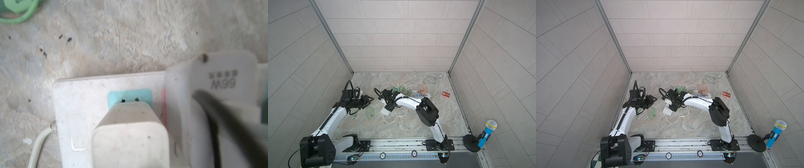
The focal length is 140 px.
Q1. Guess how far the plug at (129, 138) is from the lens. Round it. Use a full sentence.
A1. The camera's distance to the plug at (129, 138) comes out to 5 cm.

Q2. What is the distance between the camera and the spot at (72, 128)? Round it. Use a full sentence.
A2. From where the picture was taken, the spot at (72, 128) is about 11 cm away.

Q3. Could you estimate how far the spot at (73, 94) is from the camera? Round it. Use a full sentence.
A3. From where the picture was taken, the spot at (73, 94) is about 11 cm away.

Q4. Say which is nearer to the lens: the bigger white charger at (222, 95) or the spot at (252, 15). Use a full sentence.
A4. For the bigger white charger at (222, 95) versus the spot at (252, 15), closer to the camera is the bigger white charger at (222, 95).

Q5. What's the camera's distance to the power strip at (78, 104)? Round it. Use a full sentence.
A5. In this image, the depth of the power strip at (78, 104) is roughly 11 cm.

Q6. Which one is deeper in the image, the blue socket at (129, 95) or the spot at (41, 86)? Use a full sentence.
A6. Looking at the spot at (41, 86) and the blue socket at (129, 95), the one further back is the spot at (41, 86).

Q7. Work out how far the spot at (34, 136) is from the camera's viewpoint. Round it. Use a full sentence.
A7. From the viewpoint of this photo, the spot at (34, 136) is 14 cm away.

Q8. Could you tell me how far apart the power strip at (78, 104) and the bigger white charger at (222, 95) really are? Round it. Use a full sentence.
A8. The 3D distance between the power strip at (78, 104) and the bigger white charger at (222, 95) comes to 10 cm.

